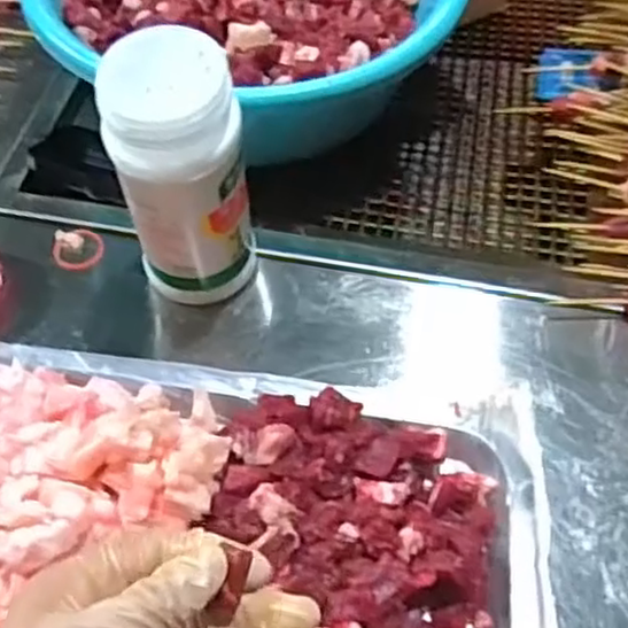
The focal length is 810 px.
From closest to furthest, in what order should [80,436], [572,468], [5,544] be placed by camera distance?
[5,544] → [80,436] → [572,468]

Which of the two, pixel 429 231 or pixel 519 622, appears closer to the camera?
pixel 519 622

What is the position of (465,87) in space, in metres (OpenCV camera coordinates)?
(0.142, -0.212, 0.766)

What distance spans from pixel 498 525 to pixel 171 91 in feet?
0.819

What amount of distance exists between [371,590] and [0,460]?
0.182m

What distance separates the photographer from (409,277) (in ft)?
1.594

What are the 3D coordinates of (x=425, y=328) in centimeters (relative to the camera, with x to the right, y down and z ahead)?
(6.3, 0.8, 46.9)

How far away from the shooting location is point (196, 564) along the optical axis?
0.886ft

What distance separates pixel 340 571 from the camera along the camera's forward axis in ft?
1.189

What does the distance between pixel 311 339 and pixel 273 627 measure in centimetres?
21.3

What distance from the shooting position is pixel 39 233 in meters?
0.494

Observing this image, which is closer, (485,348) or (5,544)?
(5,544)

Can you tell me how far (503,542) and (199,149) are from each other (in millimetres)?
227

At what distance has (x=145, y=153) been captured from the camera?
35.8 cm

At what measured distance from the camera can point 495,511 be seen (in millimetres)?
397

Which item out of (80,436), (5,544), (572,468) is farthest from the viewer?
(572,468)

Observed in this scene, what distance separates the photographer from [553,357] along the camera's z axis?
456 millimetres

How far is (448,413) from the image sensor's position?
42.5 cm

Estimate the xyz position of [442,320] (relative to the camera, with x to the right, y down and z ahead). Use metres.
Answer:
(0.073, 0.004, 0.469)

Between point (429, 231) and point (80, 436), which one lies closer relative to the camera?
point (80, 436)

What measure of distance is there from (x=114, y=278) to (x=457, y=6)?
27.3 cm

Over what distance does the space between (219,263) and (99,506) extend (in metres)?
0.145

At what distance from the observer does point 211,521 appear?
37.6 centimetres
